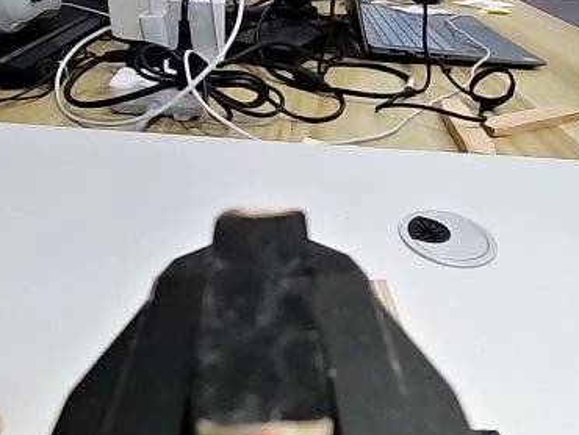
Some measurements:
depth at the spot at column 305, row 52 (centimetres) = 61
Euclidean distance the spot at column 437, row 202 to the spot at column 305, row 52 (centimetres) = 34
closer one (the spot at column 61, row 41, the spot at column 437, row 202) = spot at column 437, row 202
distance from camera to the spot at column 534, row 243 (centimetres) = 31
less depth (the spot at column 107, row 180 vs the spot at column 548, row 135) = spot at column 107, row 180
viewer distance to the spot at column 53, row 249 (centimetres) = 26
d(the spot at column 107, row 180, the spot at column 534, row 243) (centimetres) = 29
